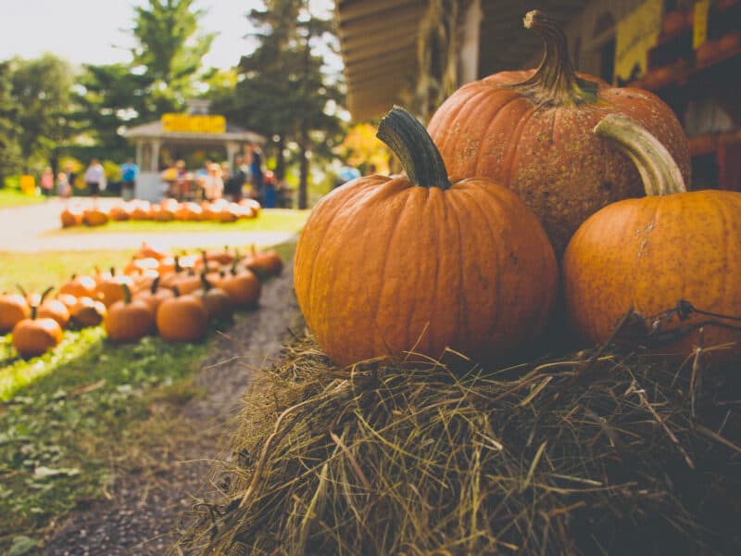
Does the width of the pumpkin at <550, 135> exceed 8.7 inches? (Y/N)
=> Y.
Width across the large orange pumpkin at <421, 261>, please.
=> Best guess: 12.3 inches.
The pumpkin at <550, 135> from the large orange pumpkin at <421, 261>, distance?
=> They're about 9.1 inches apart.
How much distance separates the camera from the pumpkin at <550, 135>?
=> That's 43.7 inches.
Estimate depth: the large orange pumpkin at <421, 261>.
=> I'd say 41.9 inches.
